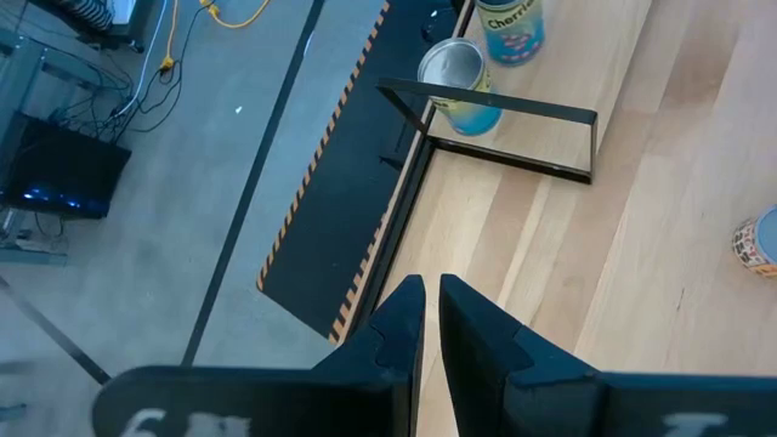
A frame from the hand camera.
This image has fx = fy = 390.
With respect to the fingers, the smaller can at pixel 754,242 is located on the right.
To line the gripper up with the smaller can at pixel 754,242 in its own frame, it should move 302 mm to the right and 75 mm down.
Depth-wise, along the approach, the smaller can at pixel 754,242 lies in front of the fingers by 214 mm.
